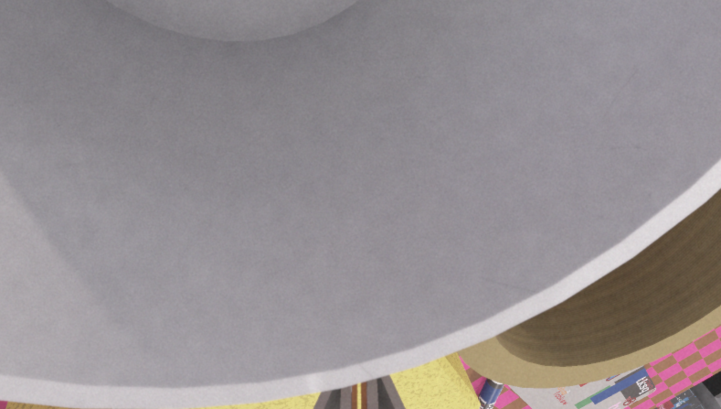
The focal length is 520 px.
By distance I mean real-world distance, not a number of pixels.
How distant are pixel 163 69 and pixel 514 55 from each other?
0.057 m

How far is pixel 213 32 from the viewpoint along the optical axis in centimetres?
10.6

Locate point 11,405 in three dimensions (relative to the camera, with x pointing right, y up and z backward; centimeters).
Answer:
(-9.4, -5.4, -14.2)

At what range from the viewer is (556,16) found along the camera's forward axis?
0.063 m

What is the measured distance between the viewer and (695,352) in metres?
0.254

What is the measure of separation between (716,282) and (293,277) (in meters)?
0.128

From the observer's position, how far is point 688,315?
13.6 centimetres

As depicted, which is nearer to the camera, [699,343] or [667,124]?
[667,124]

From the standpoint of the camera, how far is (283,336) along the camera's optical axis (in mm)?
49

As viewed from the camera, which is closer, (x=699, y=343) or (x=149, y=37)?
(x=149, y=37)

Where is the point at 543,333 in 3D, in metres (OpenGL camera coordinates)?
(0.049, -0.035, -0.141)

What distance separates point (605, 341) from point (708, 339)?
15.0 cm

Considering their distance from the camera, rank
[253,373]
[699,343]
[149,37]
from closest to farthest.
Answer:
[253,373] < [149,37] < [699,343]

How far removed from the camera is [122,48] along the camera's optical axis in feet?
0.287

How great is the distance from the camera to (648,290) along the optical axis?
14.6 centimetres

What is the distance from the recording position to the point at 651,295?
0.475 feet

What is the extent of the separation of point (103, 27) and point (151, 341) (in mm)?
65
